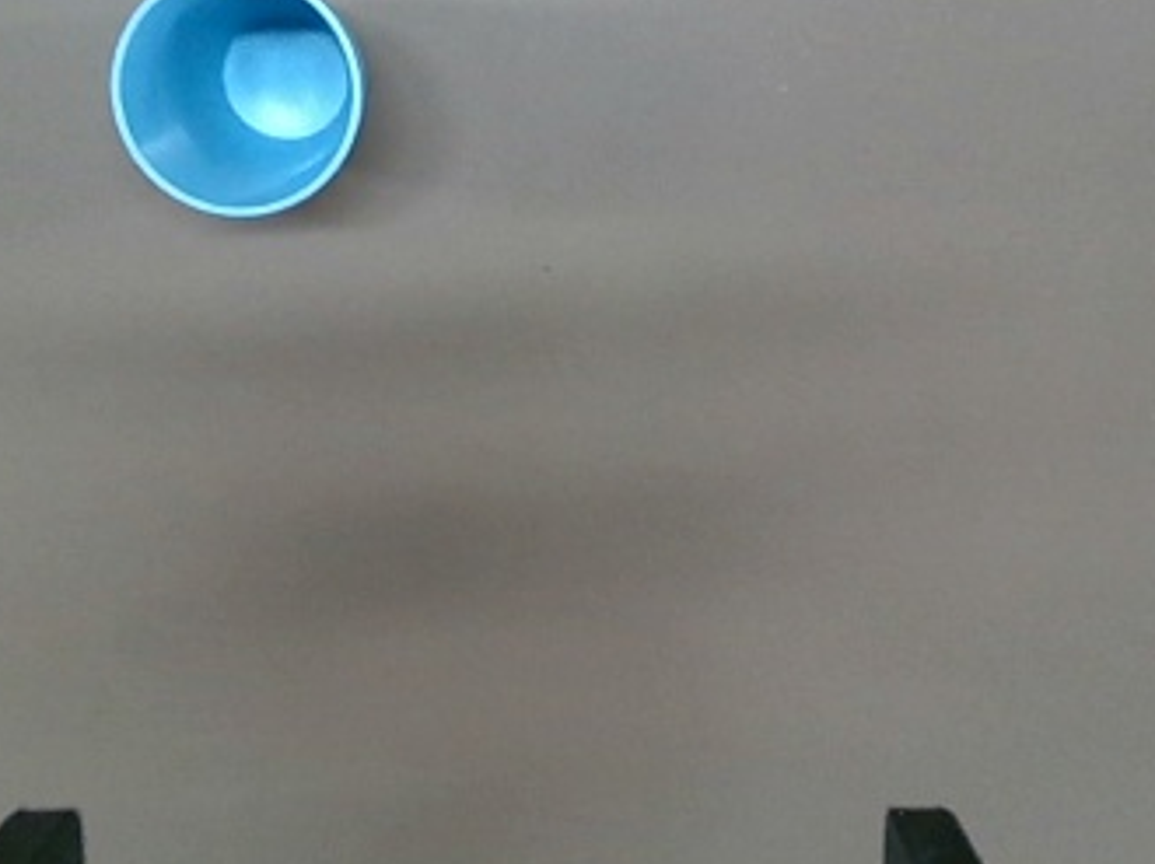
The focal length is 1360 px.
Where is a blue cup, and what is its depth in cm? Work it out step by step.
Pixel: (232, 64)
Endpoints: (113, 90), (362, 90)
Size in pixels = 362 - 113 = 249 px
Physical size ≈ 9.4 cm
Depth = focal length * physical size / size in pixels = 1360 * 9.4 / 249 = 51.3 cm
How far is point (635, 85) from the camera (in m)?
0.530
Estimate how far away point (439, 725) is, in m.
0.593
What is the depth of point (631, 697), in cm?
59.4
